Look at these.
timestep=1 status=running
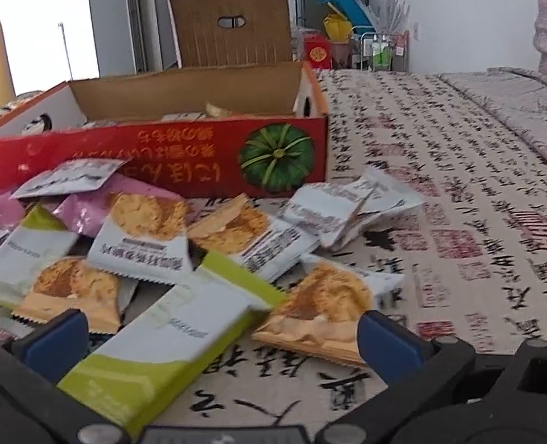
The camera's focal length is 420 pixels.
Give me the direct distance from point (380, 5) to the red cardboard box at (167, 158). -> Approx. 2613 mm.
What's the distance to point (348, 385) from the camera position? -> Approx. 183 mm.
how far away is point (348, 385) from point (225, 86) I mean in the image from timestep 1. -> Approx. 415 mm.
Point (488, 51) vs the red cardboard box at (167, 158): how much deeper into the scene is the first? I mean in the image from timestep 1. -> Approx. 803 mm.
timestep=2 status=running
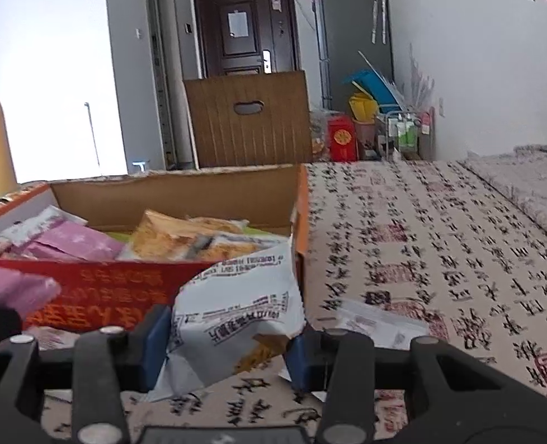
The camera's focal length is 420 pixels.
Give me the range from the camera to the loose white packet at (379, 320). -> Approx. 261 mm.
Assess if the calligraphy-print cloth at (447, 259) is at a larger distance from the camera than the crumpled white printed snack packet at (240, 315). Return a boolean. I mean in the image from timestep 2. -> True
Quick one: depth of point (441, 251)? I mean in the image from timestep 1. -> Approx. 271 mm.
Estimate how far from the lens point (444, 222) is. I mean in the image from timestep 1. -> Approx. 302 mm.
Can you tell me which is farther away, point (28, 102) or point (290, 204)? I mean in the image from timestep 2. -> Point (28, 102).
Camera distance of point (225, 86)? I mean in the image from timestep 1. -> Approx. 503 mm.
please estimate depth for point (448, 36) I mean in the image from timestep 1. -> Approx. 1422 mm.
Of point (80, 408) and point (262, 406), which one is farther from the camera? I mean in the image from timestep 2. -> Point (262, 406).
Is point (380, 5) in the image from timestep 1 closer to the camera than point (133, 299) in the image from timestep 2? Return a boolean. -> False
